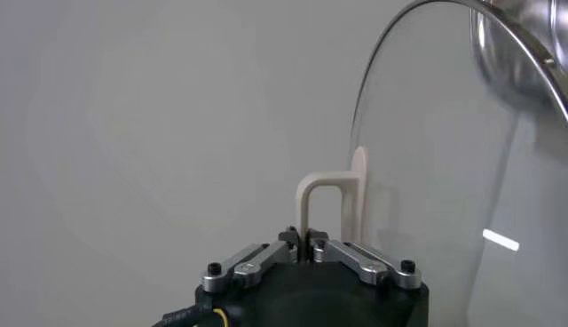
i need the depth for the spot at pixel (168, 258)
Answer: Approx. 573 mm.
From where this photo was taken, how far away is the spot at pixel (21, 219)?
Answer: Approx. 566 mm.
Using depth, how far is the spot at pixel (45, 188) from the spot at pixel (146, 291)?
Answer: Approx. 279 mm.
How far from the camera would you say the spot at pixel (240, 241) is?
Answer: Approx. 565 mm.
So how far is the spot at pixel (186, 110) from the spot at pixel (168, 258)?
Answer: Approx. 290 mm.
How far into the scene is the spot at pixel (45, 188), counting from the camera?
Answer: Approx. 559 mm.
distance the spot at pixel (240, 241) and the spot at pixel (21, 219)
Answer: Approx. 432 mm.
